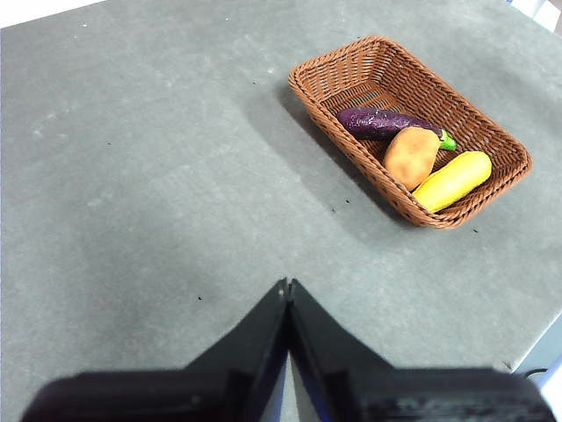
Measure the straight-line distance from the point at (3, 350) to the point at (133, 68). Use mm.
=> 410
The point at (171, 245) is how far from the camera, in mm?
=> 445
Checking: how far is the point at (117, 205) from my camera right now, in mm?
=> 464
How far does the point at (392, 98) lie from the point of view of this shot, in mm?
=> 622
